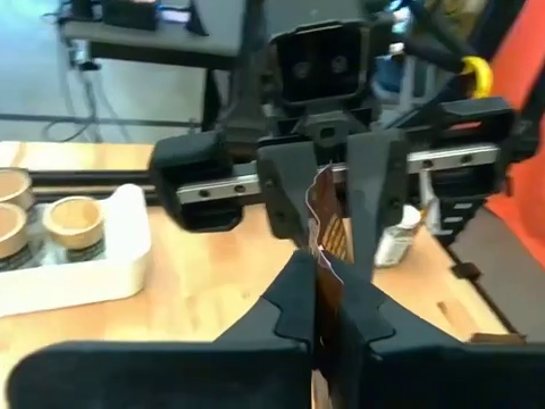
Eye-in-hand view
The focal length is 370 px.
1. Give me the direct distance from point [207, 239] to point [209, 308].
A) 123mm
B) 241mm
A
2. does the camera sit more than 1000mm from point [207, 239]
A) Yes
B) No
B
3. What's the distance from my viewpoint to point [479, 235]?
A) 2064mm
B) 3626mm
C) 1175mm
A
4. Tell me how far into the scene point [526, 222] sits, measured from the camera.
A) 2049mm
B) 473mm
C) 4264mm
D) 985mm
A
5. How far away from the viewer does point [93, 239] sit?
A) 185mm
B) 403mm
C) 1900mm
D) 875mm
B
